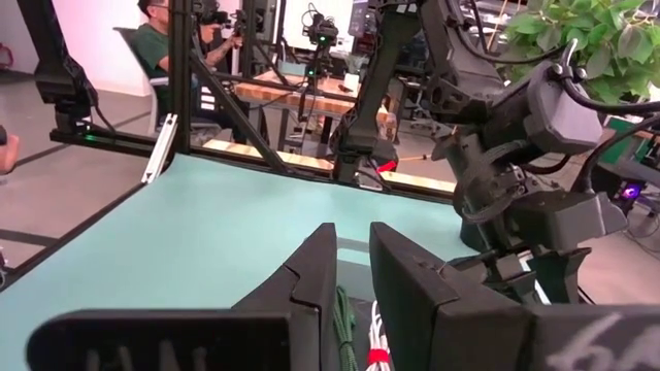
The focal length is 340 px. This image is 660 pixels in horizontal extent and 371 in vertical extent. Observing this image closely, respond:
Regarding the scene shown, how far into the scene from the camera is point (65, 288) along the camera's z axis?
1.215 ft

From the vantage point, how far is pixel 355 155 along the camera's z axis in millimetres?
720

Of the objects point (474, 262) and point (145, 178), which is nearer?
point (474, 262)

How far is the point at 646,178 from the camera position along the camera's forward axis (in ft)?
9.382

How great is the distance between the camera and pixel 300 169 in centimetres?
76.3

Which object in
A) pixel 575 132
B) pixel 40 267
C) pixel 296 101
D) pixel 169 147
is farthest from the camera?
pixel 296 101

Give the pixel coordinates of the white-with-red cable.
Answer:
(376, 340)

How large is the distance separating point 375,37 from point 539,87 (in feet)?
1.212

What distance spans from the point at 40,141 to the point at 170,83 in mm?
2773

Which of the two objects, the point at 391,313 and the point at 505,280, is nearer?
the point at 391,313

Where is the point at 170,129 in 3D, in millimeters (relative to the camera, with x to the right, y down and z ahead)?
(-317, -108, 676)

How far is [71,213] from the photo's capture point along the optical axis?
1.895 metres

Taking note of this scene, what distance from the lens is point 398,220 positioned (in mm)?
645

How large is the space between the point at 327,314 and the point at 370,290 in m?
0.382

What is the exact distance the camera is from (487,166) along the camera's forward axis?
29.3cm

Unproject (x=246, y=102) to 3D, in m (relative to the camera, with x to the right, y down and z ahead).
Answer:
(-0.430, -0.428, 1.788)

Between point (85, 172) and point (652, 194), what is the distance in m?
4.766

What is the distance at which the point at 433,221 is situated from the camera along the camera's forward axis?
2.184 feet

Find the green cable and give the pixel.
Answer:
(343,315)
